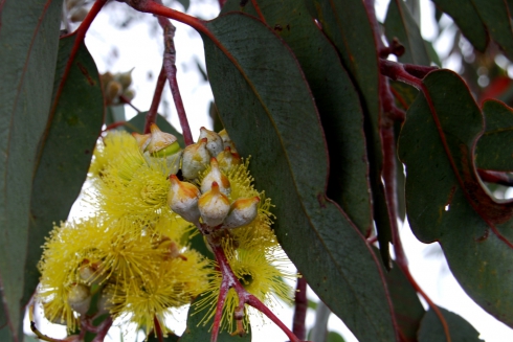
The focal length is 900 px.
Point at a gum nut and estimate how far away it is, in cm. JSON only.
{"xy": [183, 199], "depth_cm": 29.2}
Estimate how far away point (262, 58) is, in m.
0.306
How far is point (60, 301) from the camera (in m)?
0.363
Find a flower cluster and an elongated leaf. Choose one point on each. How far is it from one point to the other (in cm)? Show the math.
Flower cluster: pixel (159, 233), depth ≈ 34.4 cm
Elongated leaf: pixel (295, 174), depth ≈ 29.4 cm
Gap in the image plane ≈ 5.1 cm
Depth gap = 34.4 - 29.4 = 5.0 cm
Distance = √(gap in the image plane² + depth gap²) = √(5.1² + 5.0²) = 7.1 cm
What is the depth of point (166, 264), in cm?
35.4
